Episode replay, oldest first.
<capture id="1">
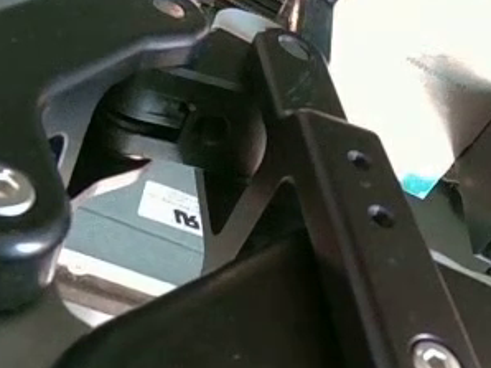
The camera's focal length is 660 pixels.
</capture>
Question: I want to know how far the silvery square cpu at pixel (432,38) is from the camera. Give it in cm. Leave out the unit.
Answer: 13.3

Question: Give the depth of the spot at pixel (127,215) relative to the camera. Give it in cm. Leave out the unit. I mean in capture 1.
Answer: 20.7

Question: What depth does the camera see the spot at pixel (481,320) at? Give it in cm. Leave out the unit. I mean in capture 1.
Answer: 7.5

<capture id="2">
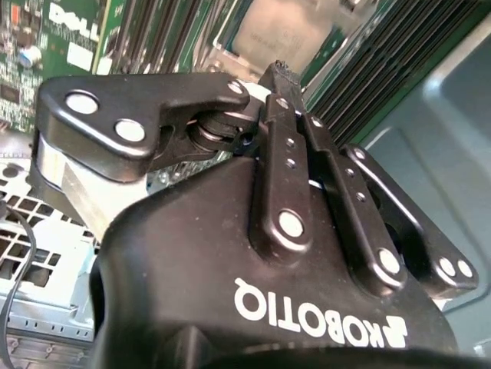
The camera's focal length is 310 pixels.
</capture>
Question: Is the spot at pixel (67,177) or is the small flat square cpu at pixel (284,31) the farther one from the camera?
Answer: small flat square cpu at pixel (284,31)

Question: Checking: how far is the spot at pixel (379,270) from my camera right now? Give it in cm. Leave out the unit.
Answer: 6.3

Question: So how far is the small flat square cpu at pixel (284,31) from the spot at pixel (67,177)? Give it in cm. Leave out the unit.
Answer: 13.2

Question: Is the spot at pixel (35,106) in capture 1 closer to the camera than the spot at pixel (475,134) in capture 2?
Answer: yes

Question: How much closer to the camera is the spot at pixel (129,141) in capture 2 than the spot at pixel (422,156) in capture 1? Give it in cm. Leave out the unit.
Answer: 7.8

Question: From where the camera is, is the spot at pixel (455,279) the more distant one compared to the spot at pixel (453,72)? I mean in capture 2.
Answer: no

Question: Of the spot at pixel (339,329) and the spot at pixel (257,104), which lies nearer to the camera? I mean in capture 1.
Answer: spot at pixel (339,329)

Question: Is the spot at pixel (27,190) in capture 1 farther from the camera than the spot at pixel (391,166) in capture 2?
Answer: no

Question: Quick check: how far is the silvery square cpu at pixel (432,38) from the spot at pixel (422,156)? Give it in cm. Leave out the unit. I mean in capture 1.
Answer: 2.6

